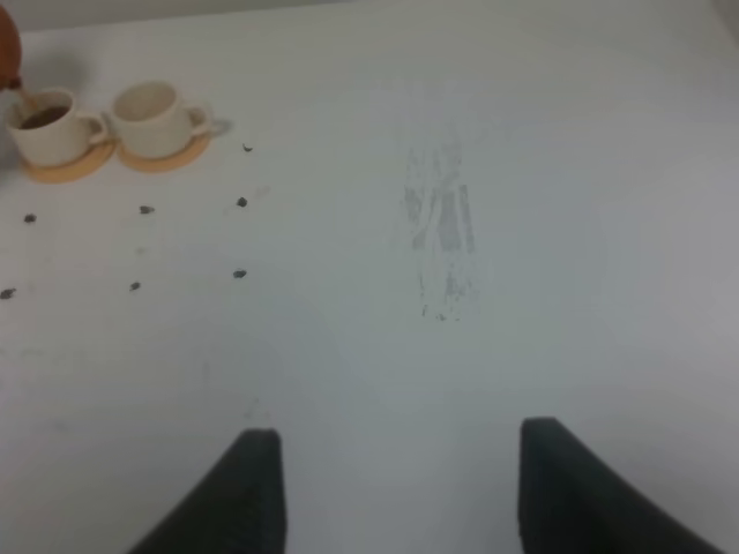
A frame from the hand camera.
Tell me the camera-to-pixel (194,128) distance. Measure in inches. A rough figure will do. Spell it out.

Twenty-two inches.

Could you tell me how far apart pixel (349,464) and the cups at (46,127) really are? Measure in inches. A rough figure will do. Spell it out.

Fourteen inches.

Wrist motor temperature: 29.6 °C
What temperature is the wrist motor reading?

The wrist motor reads 29.6 °C.

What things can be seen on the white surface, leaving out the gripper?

Two cups, two round coasters, dark specks and grey scuff marks

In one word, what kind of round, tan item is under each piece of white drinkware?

Coaster

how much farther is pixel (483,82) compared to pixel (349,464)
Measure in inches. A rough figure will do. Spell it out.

Nine inches.

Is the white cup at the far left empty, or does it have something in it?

It has a dark liquid in it.

